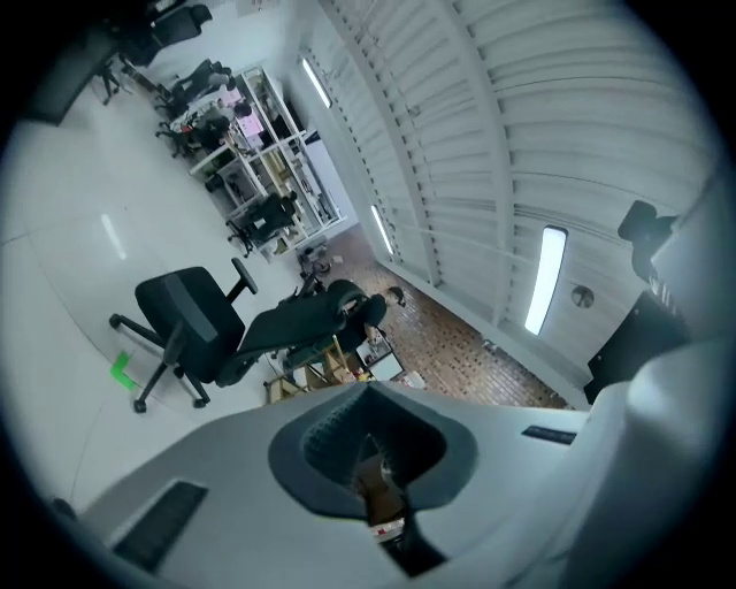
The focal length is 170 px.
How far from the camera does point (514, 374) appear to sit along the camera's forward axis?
2.444 metres

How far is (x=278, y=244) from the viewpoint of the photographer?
5.152 metres

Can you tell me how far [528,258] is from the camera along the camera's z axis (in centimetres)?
216.3

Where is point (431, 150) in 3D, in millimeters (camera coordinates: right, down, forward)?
(1127, -2689, 2600)

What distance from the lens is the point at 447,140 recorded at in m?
2.188

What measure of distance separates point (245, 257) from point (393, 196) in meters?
4.351

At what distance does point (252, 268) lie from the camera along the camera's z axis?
360.3 cm

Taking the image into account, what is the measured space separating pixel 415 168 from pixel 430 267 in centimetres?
265.9

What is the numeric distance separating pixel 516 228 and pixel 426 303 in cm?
306.8

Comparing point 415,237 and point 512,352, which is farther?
point 415,237

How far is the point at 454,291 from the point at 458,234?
1.790 m

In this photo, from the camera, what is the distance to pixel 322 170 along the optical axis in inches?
237.38

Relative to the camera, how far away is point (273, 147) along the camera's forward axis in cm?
356.9

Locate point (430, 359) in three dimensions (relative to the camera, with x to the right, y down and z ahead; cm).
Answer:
(125.6, 139.2, 345.4)

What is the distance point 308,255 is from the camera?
7.866 metres

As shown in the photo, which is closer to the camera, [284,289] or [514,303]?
[514,303]

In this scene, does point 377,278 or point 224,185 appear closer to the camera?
point 224,185

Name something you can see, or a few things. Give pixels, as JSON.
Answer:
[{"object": "black swivel office chair", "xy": [190, 326]}, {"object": "white floor", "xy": [58, 254]}]
